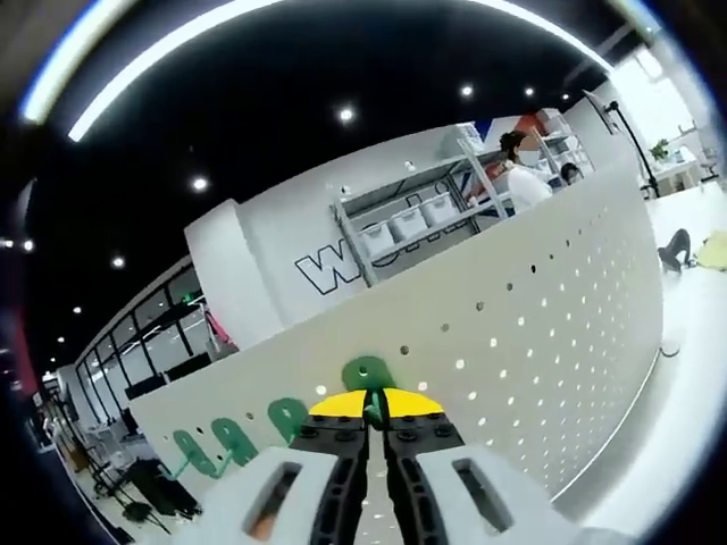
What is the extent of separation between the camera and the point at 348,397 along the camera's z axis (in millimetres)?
100

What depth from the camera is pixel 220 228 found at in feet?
7.181

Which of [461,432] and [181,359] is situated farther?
[181,359]

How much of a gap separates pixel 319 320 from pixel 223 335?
247.1cm

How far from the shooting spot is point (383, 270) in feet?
8.598

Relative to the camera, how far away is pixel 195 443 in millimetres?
108

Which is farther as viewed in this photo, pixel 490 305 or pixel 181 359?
pixel 181 359

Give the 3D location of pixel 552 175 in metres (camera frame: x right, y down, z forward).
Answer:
(2.436, -1.366, 2.289)

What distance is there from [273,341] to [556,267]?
0.194 meters

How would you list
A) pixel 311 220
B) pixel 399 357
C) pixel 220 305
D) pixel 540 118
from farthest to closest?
pixel 540 118 > pixel 311 220 > pixel 220 305 > pixel 399 357

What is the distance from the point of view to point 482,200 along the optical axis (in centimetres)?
233.3

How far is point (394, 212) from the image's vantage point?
2.689 m

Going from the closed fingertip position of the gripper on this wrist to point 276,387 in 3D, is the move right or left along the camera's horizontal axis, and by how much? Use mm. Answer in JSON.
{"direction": "left", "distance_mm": 49}

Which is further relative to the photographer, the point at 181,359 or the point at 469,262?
the point at 181,359

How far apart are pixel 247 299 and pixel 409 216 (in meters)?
1.765

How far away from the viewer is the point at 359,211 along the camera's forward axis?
2.482 m

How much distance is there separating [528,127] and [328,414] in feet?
16.452

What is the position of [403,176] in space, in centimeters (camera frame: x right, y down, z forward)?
(32.2, -95.8, 211.5)

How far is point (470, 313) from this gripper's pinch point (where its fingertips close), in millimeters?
68

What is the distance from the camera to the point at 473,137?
2261 mm

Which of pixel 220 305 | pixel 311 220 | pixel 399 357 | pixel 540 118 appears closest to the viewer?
pixel 399 357

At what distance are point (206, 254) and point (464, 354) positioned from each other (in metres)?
2.743

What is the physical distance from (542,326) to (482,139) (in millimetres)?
3827

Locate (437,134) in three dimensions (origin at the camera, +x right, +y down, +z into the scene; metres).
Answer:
(0.951, -2.000, 2.827)

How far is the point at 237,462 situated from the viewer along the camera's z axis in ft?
0.364

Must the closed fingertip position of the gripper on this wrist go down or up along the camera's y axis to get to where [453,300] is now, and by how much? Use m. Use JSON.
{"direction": "up", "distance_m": 0.038}

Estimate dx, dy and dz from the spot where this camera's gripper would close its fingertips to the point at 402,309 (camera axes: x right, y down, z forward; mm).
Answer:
(20, -34, 1)
